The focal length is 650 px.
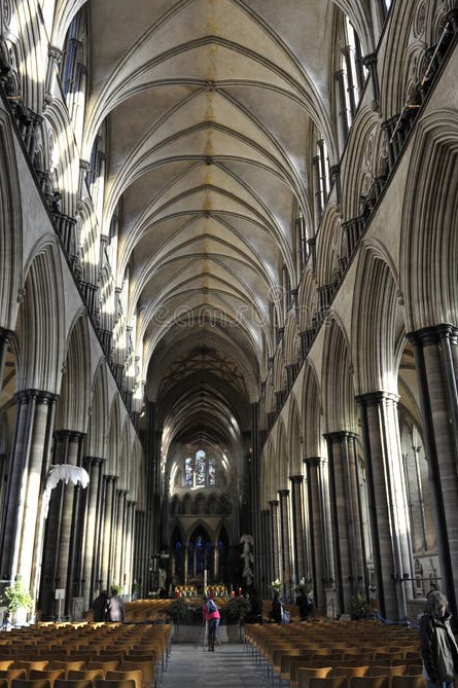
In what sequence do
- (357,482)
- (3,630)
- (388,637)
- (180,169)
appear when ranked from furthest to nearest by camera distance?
(180,169), (357,482), (3,630), (388,637)

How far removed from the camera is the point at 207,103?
22317 mm

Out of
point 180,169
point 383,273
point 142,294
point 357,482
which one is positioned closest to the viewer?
point 383,273

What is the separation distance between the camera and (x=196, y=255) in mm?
32322

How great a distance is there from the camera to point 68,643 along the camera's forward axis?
8.58 m

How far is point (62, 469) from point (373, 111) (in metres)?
10.5

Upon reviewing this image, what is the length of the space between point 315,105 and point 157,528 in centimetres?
3446

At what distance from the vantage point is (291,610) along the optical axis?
20655mm

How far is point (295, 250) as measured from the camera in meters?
25.7

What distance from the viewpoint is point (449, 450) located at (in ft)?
35.5

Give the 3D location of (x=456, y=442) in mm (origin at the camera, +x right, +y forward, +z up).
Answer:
(3720, 10785, -1607)

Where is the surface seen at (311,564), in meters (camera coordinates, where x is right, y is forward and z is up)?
(2.77, 22.42, -7.38)

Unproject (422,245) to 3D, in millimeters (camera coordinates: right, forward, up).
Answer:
(3496, 11701, 1790)

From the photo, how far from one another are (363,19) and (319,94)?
410 cm

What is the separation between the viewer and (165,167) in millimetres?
25543

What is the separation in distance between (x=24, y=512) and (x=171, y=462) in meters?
45.7

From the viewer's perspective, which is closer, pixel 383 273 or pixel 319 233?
pixel 383 273

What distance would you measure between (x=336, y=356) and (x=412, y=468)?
9618 millimetres

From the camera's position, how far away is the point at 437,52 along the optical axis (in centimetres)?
1003

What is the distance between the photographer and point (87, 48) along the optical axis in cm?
1833

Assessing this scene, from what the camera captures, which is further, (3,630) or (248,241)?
(248,241)

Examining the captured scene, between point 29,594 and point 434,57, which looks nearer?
point 434,57

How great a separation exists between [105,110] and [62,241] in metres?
5.58
